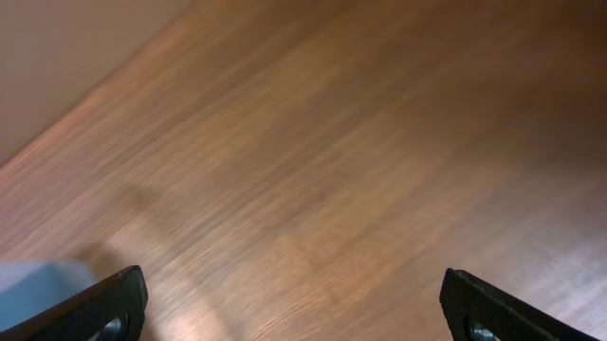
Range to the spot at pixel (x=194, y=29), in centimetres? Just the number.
38.1
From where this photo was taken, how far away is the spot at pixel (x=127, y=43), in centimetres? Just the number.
37.4
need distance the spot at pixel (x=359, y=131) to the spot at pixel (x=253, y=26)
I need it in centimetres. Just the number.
18.2
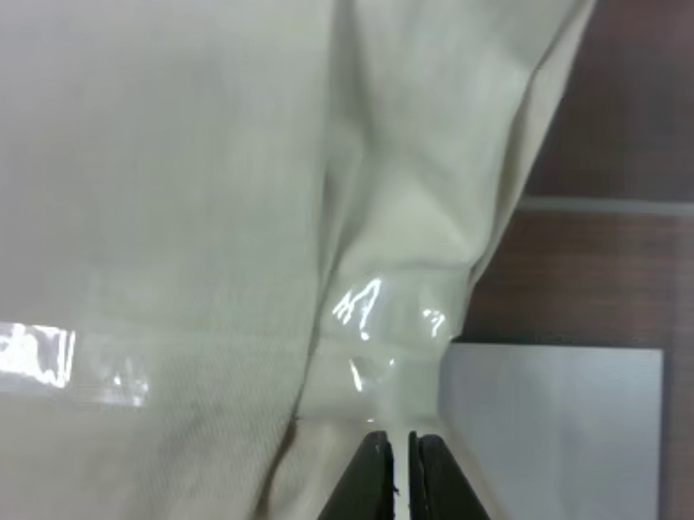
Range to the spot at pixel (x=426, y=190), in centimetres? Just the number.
11.3
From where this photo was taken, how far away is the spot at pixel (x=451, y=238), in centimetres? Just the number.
11.8
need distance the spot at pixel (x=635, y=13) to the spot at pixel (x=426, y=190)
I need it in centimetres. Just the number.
10.6
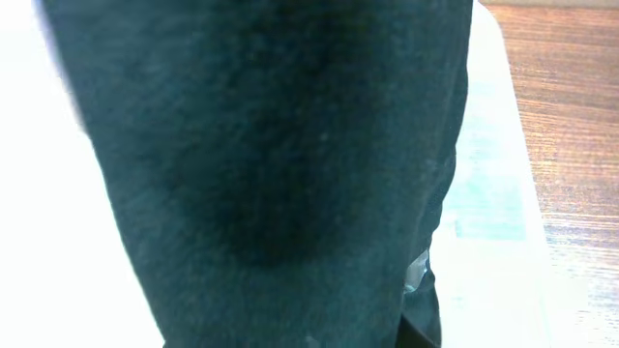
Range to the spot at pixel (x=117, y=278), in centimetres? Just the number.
22.7
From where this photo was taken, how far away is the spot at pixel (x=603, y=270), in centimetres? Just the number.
24.4
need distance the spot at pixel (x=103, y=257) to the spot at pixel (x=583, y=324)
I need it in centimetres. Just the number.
36.1
